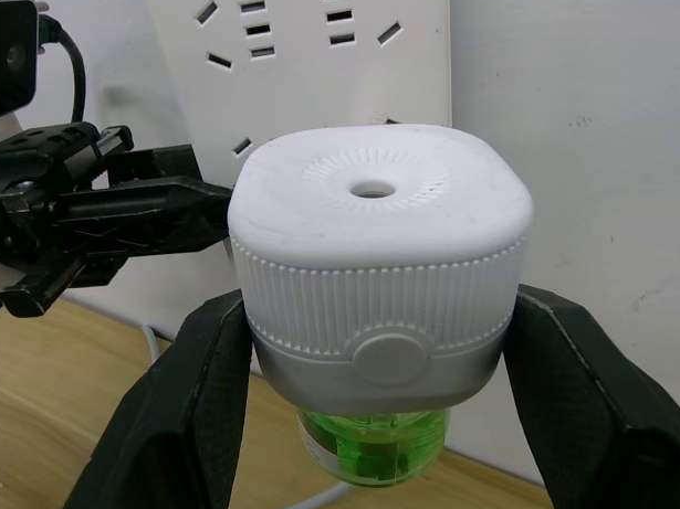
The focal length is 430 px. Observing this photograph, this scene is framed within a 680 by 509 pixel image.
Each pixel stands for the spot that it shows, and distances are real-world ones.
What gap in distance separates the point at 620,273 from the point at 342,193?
0.160m

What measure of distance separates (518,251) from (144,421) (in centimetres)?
6.5

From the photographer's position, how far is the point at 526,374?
3.28 inches

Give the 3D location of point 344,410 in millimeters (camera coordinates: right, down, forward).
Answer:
(1, 31, 86)

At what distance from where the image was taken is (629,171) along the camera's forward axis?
0.526 ft

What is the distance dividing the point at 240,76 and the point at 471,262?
0.333 feet

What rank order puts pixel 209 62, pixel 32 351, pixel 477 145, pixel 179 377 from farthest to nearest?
1. pixel 32 351
2. pixel 209 62
3. pixel 477 145
4. pixel 179 377

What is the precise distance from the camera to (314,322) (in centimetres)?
7.5

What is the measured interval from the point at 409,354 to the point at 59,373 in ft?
1.392

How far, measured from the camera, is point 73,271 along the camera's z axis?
0.157 metres

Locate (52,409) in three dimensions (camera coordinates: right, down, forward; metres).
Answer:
(-0.246, 0.133, 0.362)

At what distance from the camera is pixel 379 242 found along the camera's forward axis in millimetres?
69

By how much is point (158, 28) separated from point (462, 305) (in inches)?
4.74

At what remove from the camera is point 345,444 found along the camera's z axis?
10.4 cm

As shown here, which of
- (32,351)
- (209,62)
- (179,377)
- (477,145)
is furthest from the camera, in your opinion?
(32,351)

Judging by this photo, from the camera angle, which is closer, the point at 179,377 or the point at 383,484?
the point at 179,377

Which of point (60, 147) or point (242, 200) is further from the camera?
point (60, 147)

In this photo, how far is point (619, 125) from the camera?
0.153 metres

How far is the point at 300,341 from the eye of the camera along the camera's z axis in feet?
0.255

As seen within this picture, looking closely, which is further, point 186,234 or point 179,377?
point 186,234

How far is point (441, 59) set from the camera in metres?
0.130

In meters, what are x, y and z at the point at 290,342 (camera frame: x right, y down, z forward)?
(-0.009, 0.016, 0.079)
